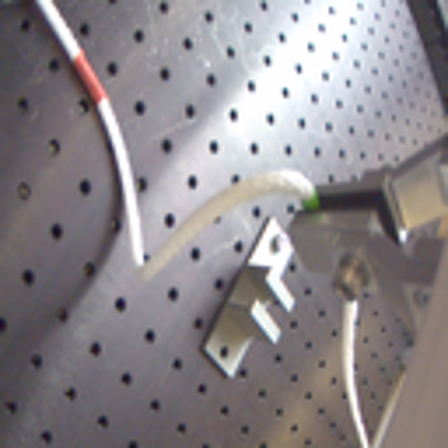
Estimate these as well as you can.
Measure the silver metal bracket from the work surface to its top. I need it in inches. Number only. 1.2
